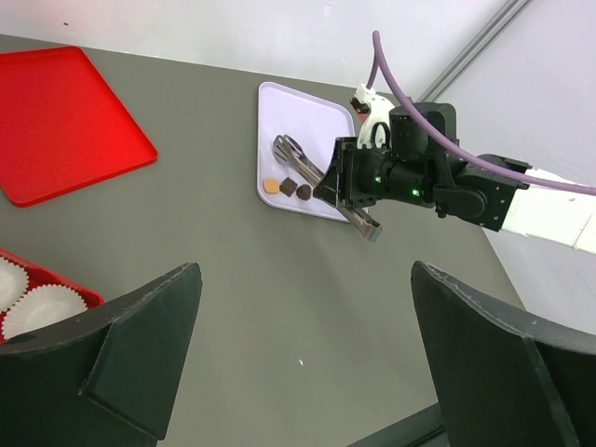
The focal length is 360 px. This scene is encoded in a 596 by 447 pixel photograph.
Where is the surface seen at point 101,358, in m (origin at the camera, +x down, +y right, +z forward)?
(0.029, -0.044, 0.078)

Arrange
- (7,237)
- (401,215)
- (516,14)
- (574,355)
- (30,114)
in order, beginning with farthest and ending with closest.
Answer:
1. (516,14)
2. (401,215)
3. (30,114)
4. (7,237)
5. (574,355)

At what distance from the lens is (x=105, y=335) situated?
0.263ft

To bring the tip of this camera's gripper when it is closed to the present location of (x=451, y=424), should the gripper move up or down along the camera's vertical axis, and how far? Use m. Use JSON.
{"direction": "down", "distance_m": 0.041}

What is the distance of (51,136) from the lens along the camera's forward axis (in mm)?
510

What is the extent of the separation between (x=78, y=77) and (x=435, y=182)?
56.7 centimetres

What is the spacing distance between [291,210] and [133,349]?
54.1 cm

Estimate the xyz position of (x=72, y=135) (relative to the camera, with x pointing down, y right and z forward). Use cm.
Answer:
(-12.9, -33.6, 52.4)

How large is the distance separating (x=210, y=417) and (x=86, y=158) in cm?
39.1

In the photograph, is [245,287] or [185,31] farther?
[185,31]

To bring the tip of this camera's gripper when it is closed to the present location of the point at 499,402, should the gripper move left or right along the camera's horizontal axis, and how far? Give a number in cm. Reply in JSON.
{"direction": "right", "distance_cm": 4.3}

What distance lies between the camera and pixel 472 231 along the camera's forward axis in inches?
32.97

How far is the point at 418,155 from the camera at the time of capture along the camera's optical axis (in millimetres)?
412

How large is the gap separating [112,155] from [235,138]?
0.688 ft

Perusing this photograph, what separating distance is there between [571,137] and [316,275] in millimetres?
604

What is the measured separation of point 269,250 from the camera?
22.73 inches

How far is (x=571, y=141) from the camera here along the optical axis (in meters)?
0.734

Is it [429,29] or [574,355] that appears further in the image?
[429,29]

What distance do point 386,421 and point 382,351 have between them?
100mm

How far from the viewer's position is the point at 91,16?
0.575 meters

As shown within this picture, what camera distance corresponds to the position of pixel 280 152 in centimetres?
65.2

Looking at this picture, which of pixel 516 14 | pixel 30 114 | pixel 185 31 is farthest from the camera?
pixel 516 14

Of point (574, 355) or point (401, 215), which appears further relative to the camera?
point (401, 215)

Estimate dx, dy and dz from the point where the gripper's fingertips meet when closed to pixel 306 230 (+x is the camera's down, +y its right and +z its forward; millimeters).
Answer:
(-8, 6, 479)

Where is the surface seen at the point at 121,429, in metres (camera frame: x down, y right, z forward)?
(0.050, -0.044, 0.087)

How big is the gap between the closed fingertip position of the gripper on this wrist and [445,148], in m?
0.302

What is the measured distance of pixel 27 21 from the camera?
556 millimetres
